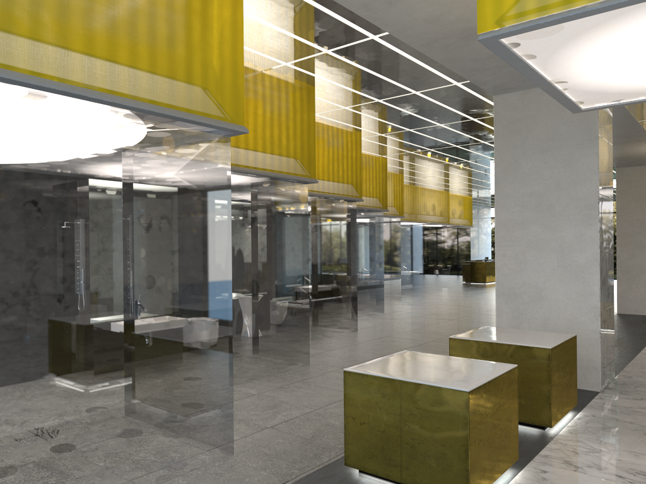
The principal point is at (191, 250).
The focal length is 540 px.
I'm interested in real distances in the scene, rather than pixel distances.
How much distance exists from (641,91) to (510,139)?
4.41m

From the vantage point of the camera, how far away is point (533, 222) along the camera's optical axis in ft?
32.2

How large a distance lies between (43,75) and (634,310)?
911 inches

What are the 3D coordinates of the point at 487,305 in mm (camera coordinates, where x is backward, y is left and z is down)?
(-22932, -12590, 2351)

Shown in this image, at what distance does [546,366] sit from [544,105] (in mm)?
5181

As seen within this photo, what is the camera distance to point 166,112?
5543mm

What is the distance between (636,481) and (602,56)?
14.3 ft

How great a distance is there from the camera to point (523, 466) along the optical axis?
6.06 m

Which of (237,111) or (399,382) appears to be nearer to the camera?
(399,382)

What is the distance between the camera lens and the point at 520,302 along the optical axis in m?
9.98

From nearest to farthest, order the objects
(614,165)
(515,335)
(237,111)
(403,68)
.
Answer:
(237,111) → (515,335) → (403,68) → (614,165)

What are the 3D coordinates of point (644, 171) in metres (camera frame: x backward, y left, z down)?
(-19.29, -16.22, -2.81)

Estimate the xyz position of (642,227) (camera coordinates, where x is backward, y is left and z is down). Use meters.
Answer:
(-19.34, -16.18, -0.80)

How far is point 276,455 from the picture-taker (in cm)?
640

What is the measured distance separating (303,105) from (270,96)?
43.5 inches

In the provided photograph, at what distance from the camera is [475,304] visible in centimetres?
2320

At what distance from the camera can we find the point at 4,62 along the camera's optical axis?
14.3 feet

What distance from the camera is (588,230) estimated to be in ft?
30.3

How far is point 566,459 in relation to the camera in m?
6.23

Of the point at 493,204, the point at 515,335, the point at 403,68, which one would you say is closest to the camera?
the point at 515,335

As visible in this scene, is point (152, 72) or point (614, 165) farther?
point (614, 165)

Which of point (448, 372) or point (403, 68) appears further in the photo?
point (403, 68)

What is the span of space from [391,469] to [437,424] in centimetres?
74
